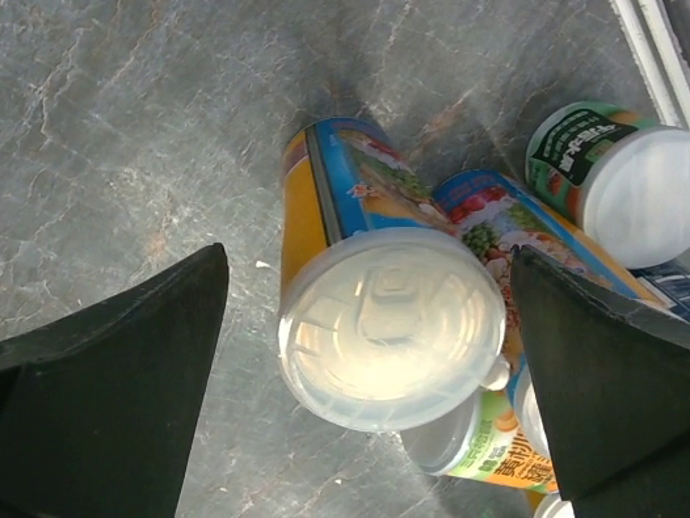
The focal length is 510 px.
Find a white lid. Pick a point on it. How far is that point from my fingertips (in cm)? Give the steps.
Where the fingertips would meet: at (367, 262), depth ≈ 14.9 cm
White lid: at (392, 324), depth ≈ 14.4 cm
Ahead = object depth - fingertip depth = 14.4 - 14.9 = -0.5 cm
Right of the fingertips ≈ 0.7 cm
Down from the fingertips ≈ 1.7 cm
Distance = sqrt(ahead^2 + right^2 + down^2) = sqrt((-0.5)^2 + 0.7^2 + 1.7^2) = 1.9 cm
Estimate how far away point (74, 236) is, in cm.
26.1
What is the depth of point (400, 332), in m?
0.145
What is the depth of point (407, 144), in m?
0.272
